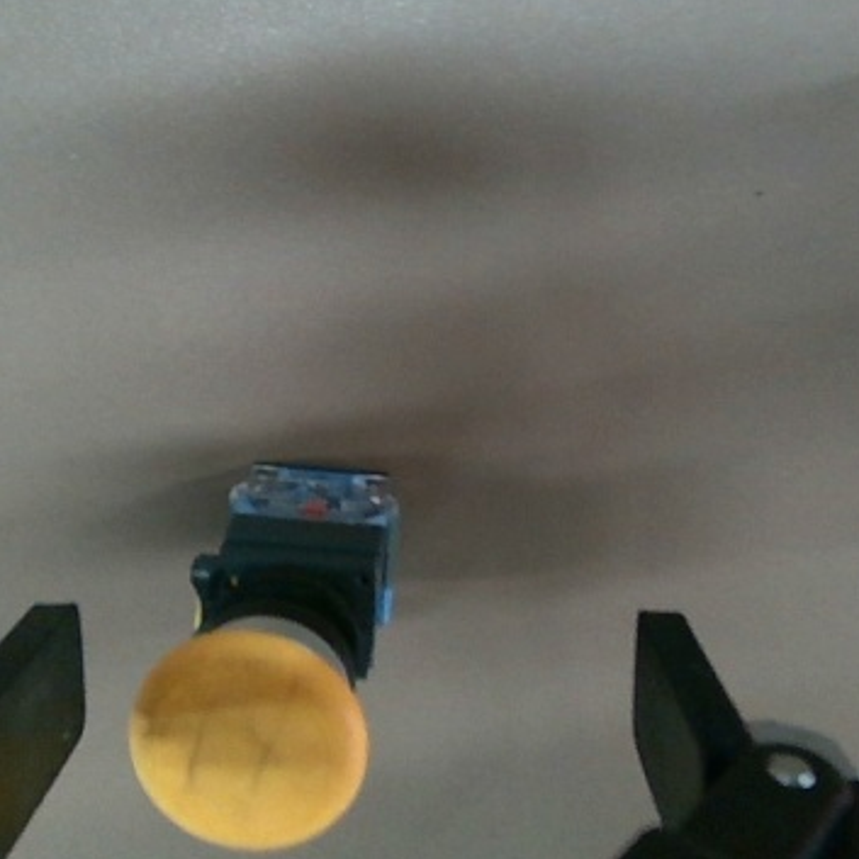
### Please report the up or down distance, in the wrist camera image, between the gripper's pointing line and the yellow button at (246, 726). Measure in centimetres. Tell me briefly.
Move 0.7 centimetres down.

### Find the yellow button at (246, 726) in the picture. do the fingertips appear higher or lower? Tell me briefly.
In the picture, the fingertips appear higher than the yellow button at (246, 726).

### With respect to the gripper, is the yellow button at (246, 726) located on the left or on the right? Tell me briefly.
Left, as far as I can tell.

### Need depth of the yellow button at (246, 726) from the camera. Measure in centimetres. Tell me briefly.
The camera is 14.8 centimetres from the yellow button at (246, 726).

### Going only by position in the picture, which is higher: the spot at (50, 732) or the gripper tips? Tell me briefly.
In the picture, the gripper tips appear higher than the spot at (50, 732).

